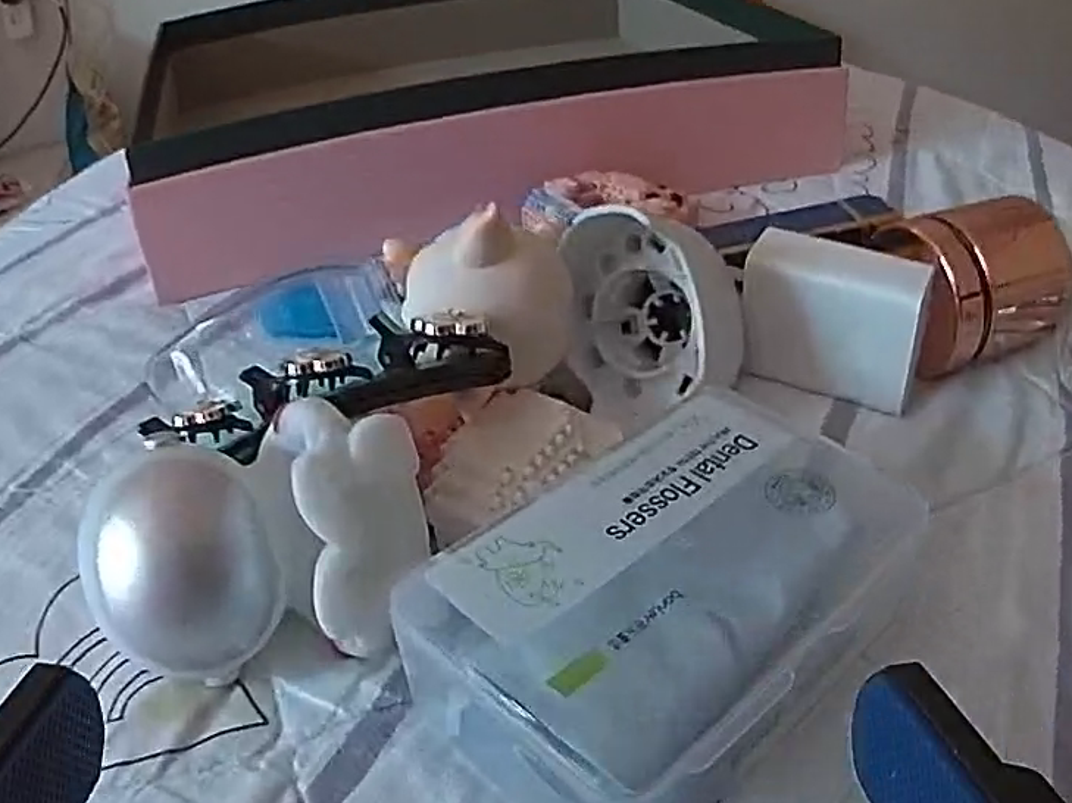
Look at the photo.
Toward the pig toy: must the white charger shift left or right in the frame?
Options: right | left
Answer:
left
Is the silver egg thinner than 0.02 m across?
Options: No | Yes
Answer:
No
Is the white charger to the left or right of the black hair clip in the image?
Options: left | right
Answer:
right
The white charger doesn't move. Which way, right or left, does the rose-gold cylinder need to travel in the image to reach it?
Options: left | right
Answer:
left
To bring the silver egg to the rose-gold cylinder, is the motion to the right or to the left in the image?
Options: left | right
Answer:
right
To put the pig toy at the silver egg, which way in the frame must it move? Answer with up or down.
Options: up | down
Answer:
down
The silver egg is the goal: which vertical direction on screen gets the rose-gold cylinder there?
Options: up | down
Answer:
down
